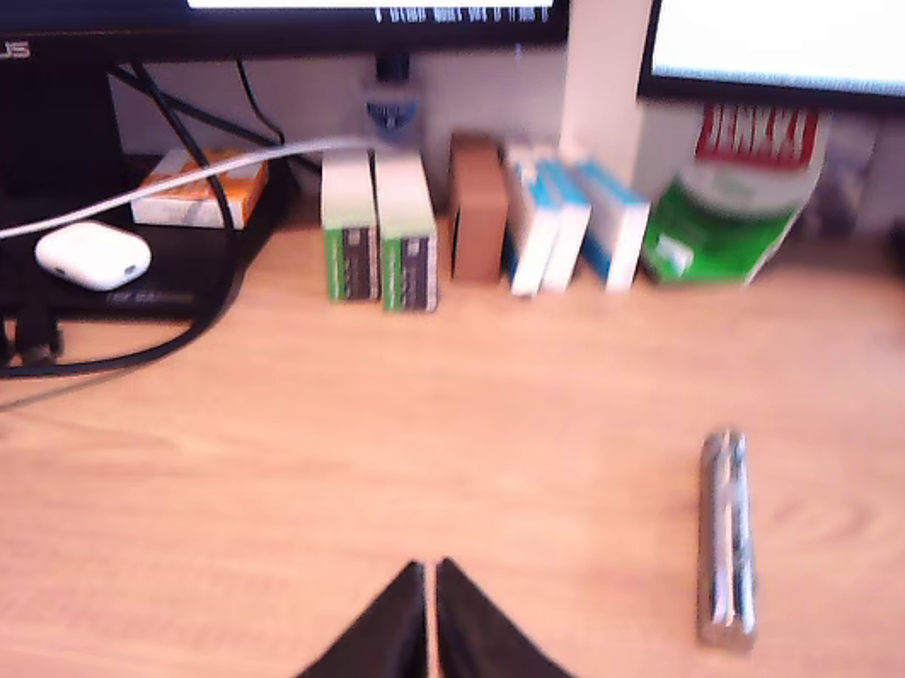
Input: open gripper how much for the pointer located at [726, 540] in cm? Round it. Use a full sentence.
Output: The real width of the pointer located at [726, 540] is roughly 2 cm.
Input: Range to the pointer located at [726, 540] in cm? Round it. Use a full sentence.
Output: The distance from the camera to the pointer located at [726, 540] comes out to 27 cm.
